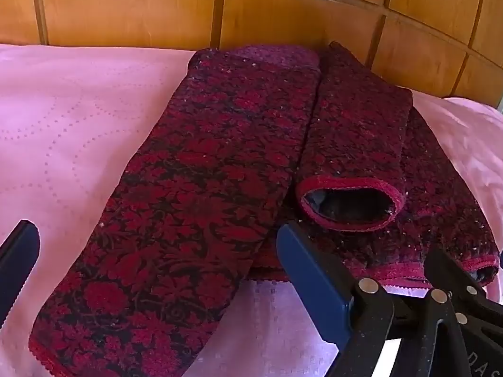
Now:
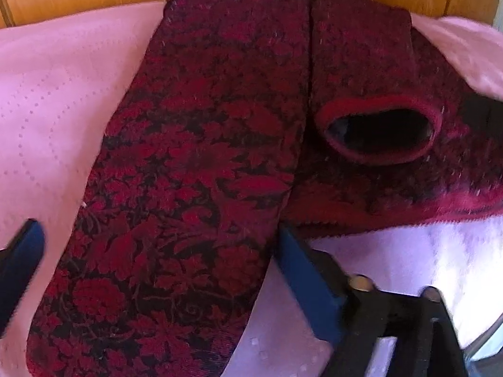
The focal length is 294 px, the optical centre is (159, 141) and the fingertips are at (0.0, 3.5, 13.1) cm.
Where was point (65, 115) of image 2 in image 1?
[90, 145]
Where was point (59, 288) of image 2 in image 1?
[71, 286]
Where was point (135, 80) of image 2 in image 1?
[156, 128]
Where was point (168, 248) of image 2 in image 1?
[166, 268]
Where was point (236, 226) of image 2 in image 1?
[218, 259]
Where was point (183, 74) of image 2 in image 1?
[197, 133]
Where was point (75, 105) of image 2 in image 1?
[100, 138]
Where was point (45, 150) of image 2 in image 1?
[69, 172]
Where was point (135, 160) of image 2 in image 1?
[148, 198]
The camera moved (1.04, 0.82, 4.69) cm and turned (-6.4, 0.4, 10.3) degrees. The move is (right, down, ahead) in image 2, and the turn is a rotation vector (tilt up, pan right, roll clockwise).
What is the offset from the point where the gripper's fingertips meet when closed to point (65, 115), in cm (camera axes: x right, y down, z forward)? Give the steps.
In image 1: (90, 145)
Lens distortion: too large to triangulate
Estimated depth: about 28.3 cm
Right of the camera: about -9.5 cm
Down from the camera: about -2.7 cm
From the fingertips = (right, down, depth) - fingertips = (-9.5, -2.7, 28.3) - (0.0, 3.5, 13.1) = (-9.5, -6.2, 15.2) cm
Between the fingers? no
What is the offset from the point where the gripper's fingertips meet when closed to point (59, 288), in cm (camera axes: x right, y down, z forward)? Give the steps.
In image 1: (71, 286)
Lens distortion: too large to triangulate
Estimated depth: about 13.6 cm
Right of the camera: about -5.4 cm
Down from the camera: about 7.9 cm
From the fingertips = (right, down, depth) - fingertips = (-5.4, 7.9, 13.6) - (0.0, 3.5, 13.1) = (-5.4, 4.4, 0.5) cm
Between the fingers? no
